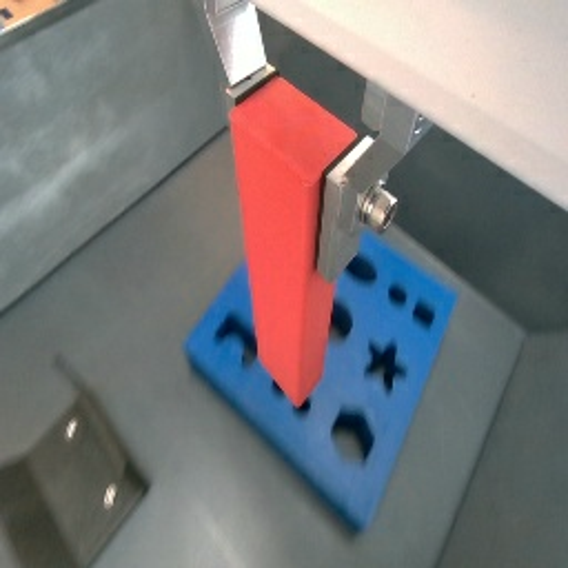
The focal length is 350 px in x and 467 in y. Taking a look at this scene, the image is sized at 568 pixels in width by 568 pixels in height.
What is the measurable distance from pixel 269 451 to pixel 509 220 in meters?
0.348

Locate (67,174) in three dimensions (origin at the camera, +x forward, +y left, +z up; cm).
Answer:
(48.0, 29.4, 11.5)

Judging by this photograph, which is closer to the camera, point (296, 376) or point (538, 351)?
point (296, 376)

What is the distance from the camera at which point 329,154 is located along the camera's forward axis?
0.111m

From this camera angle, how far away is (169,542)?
0.343 metres

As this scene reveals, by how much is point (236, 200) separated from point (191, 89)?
0.170 meters

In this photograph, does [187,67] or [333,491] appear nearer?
[333,491]

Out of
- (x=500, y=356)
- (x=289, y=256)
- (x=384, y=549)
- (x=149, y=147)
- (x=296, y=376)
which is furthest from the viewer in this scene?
(x=149, y=147)

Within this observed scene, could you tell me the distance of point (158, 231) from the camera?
1.668ft

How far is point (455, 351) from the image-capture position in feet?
1.413

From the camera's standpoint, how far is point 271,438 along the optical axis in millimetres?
345

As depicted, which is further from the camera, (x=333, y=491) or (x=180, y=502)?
(x=180, y=502)

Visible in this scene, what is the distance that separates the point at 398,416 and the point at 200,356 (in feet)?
0.687

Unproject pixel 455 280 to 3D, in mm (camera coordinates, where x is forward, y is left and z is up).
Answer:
(475, -246, 3)

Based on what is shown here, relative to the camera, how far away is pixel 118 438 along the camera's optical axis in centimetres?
38.5

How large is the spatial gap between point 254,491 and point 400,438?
6.14 inches

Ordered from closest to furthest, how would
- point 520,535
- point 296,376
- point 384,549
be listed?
point 296,376 < point 520,535 < point 384,549

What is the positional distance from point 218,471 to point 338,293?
19.9 cm

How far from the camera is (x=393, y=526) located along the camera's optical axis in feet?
1.148

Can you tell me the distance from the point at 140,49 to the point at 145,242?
23.0 cm

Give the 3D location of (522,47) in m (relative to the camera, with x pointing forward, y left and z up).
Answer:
(0.057, -0.041, 0.030)

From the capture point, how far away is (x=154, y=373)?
0.417 meters

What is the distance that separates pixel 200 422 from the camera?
39.3 centimetres
